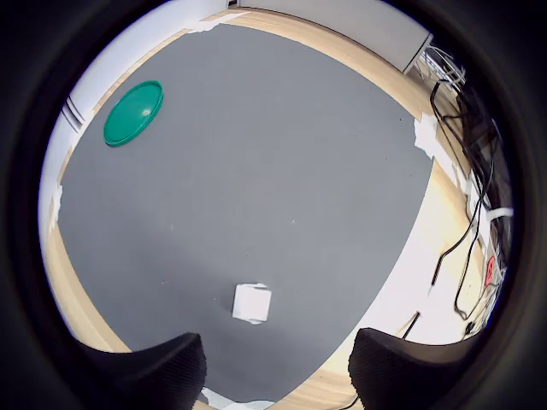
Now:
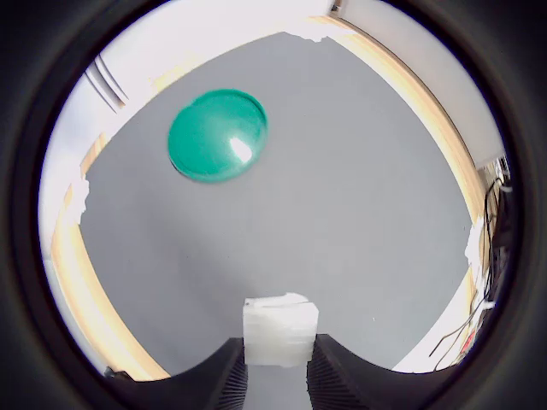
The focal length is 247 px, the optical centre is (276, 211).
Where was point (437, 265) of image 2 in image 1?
[371, 156]
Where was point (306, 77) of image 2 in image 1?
[195, 54]
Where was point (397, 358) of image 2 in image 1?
[374, 286]
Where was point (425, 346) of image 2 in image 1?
[417, 268]
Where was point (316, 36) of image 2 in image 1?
[209, 27]
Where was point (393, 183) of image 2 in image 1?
[277, 92]
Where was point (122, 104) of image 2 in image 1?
[81, 125]
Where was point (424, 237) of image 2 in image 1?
[335, 128]
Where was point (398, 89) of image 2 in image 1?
[284, 34]
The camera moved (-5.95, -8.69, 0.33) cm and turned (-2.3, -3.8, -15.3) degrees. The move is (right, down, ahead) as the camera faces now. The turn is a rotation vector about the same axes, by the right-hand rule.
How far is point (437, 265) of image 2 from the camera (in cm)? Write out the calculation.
In image 1: (371, 156)
Lens distortion: too large to triangulate
Depth ≈ 18.3 cm
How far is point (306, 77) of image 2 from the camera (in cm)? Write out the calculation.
In image 1: (195, 54)
Lens distortion: too large to triangulate
Depth ≈ 20.0 cm
